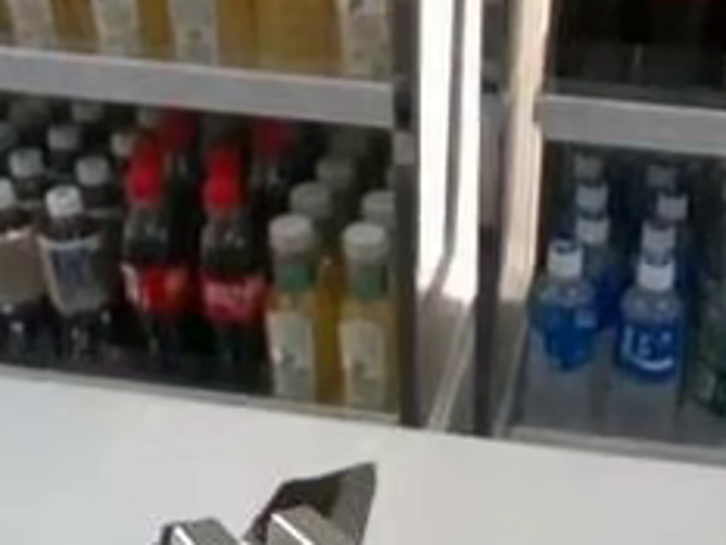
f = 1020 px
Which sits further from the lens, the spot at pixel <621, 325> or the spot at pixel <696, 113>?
spot at pixel <621, 325>
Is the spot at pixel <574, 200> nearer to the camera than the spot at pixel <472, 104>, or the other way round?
spot at pixel <472, 104>
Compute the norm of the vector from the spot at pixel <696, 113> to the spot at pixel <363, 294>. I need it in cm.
35.4
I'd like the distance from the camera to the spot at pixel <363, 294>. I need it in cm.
96.9
